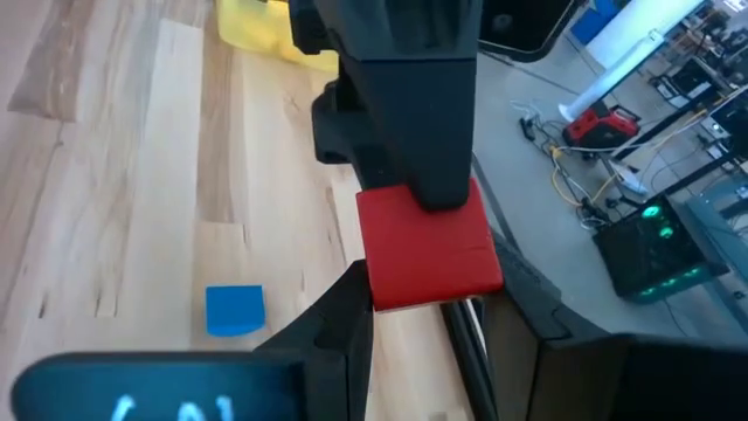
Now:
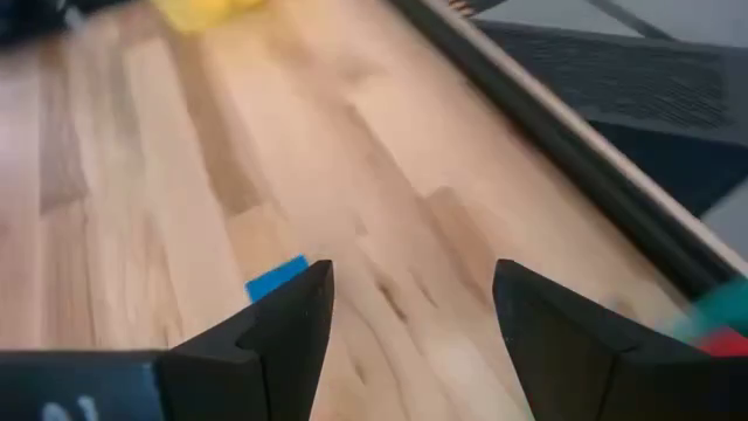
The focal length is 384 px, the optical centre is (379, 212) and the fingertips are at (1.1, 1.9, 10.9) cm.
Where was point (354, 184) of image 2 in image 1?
[311, 248]
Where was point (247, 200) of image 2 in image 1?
[222, 214]
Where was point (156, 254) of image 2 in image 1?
[120, 214]
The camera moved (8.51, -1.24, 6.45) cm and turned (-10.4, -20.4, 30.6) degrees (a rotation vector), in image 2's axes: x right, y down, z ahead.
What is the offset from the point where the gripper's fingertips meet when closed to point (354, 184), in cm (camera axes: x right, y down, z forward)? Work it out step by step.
Same point in image 1: (311, 248)
Lens distortion: small
Without the rotation = (311, 248) rotated by (10.4, 20.4, -30.6) degrees = (453, 174)
Shift in x = 453 - 354 = 99 px
Pixels from centre = 453 - 379 = 74 px
Depth = (focal length * move right - pixels from centre * move ahead) / shift = (384 * 8.51 - 74 * 6.45) / 99 = (3267.84 - 477.3) / 99 = 2790.54 / 99 = 28.2 cm
Right of the camera = (x - centre x) * depth / focal length = (354 - 379) * 28.2 / 384 = -1.8 cm
Down from the camera = (y - centre y) * depth / focal length = (184 - 212) * 28.2 / 384 = -2.1 cm
From the fingertips = (right, down, depth) - fingertips = (-1.8, -2.1, 28.2) - (1.1, 1.9, 10.9) = (-2.9, -4.0, 17.3) cm
If I closed now, would that point be between the fingertips? no
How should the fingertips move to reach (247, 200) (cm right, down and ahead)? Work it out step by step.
Same point in image 1: (222, 214)
Lens distortion: small
Without the rotation = (222, 214) rotated by (10.4, 20.4, -30.6) degrees = (364, 189)
Shift in x = 364 - 247 = 117 px
Pixels from centre = 364 - 379 = -15 px
Depth = (focal length * move right - pixels from centre * move ahead) / shift = (384 * 8.51 - (-15) * 6.45) / 117 = (3267.84 - (-96.75)) / 117 = 3364.59 / 117 = 28.8 cm
Right of the camera = (x - centre x) * depth / focal length = (247 - 379) * 28.8 / 384 = -9.9 cm
Down from the camera = (y - centre y) * depth / focal length = (200 - 212) * 28.8 / 384 = -0.9 cm
From the fingertips = (right, down, depth) - fingertips = (-9.9, -0.9, 28.8) - (1.1, 1.9, 10.9) = (-11.0, -2.8, 17.9) cm
If I closed now, would that point be between the fingertips? no
